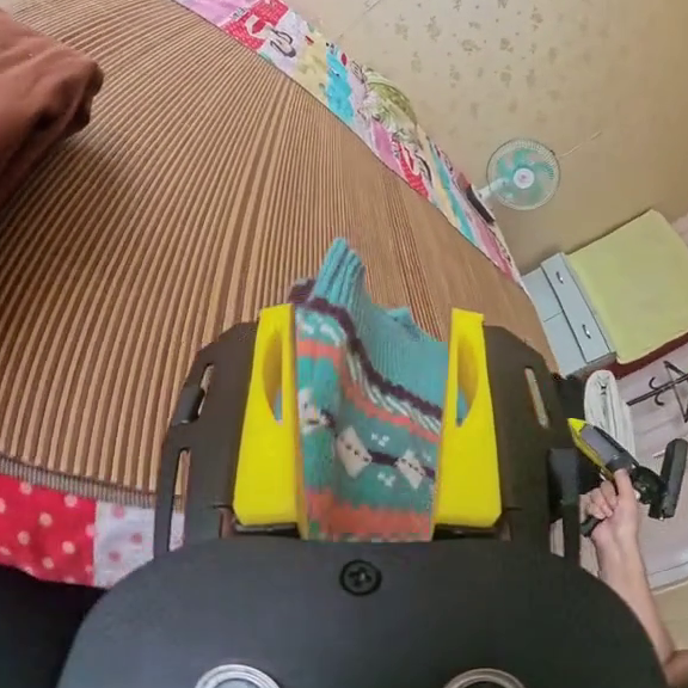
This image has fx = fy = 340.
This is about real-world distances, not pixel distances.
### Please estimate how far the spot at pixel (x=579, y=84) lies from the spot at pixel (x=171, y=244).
238.3cm

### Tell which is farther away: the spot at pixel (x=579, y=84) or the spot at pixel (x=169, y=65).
the spot at pixel (x=579, y=84)

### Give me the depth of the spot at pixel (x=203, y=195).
38.7cm

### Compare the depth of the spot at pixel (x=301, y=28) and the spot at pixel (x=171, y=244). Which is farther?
the spot at pixel (x=301, y=28)

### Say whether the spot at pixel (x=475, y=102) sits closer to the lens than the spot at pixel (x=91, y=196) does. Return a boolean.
false

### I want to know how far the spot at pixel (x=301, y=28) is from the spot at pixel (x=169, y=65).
105.9cm

